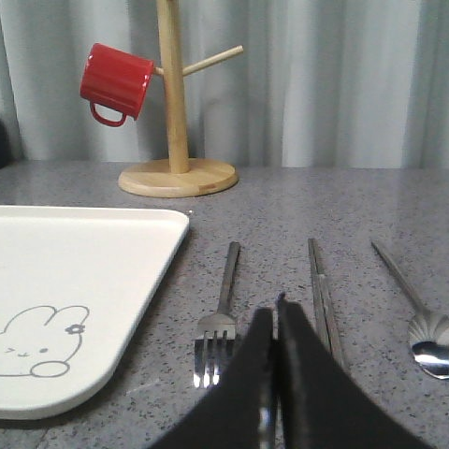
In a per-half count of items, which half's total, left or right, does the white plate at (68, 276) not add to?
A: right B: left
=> A
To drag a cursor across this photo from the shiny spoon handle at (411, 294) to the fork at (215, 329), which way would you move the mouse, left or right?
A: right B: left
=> B
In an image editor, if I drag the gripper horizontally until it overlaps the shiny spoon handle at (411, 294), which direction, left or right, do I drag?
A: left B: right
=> B
